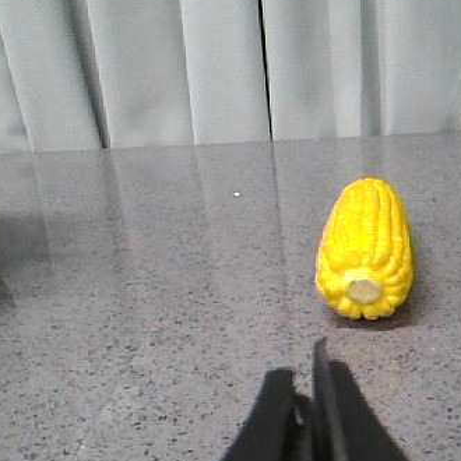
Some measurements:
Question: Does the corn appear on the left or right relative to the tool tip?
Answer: Right

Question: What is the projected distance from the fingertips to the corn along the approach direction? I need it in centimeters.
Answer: 22.5 cm

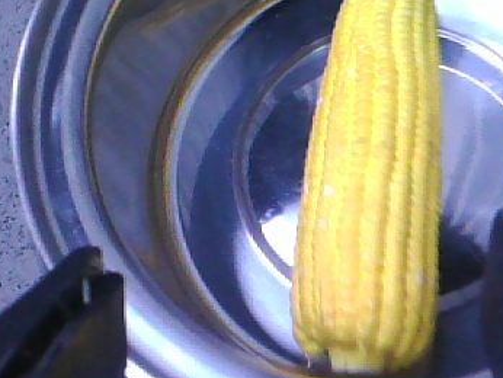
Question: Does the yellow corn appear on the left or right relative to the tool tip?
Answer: Right

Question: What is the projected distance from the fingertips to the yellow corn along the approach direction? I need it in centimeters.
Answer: 11.5 cm

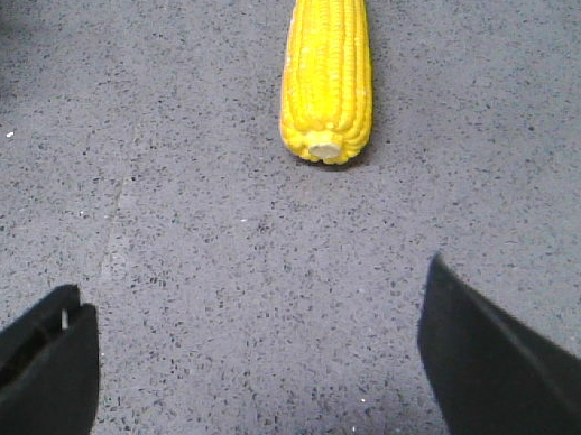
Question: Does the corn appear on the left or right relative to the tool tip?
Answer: Right

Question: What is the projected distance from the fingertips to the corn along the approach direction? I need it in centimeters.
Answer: 21.7 cm

